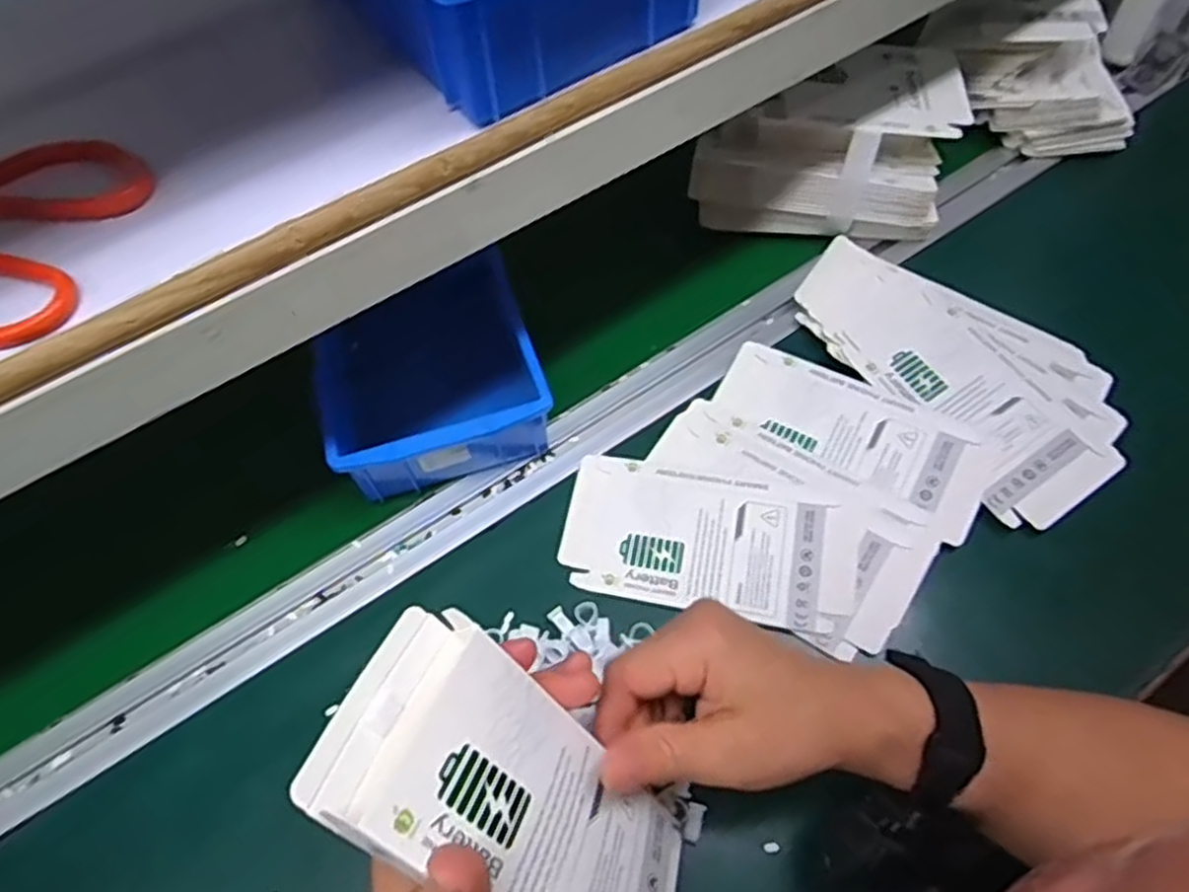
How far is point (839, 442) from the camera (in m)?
0.48
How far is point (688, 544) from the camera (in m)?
0.45
